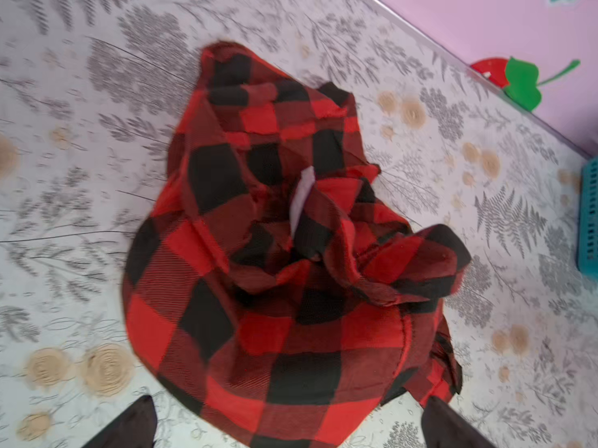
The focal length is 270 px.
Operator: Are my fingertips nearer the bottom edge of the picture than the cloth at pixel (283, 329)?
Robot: yes
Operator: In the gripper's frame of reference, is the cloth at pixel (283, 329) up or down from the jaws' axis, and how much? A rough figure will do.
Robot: 2 in down
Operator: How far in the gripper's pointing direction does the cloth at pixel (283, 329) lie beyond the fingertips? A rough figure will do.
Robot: 4 in
